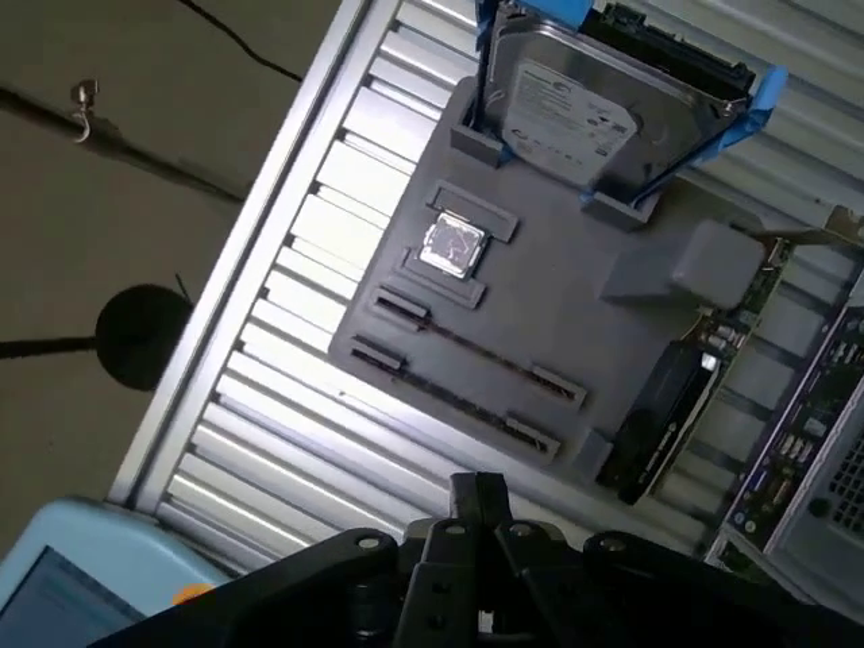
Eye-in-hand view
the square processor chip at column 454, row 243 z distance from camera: 33.5 cm
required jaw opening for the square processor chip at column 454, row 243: 3.6 cm
